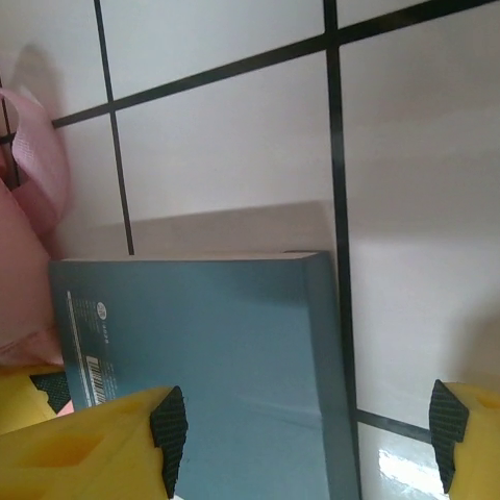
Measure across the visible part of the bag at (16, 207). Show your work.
Actual size ≈ 12.9 cm
Endpoints: (16, 95), (16, 364)
Size in pixels = 364 - 95 = 269 px
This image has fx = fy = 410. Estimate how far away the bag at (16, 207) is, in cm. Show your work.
Depth = focal length × actual size / size in pixels = 410 × 12.9 / 269 = 19.7 cm
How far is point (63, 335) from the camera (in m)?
0.189
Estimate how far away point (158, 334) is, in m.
0.142
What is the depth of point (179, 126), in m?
0.139
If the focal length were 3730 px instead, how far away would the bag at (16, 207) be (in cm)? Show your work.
Depth = focal length × actual size / size in pixels = 3730 × 12.9 / 269 = 178.9 cm
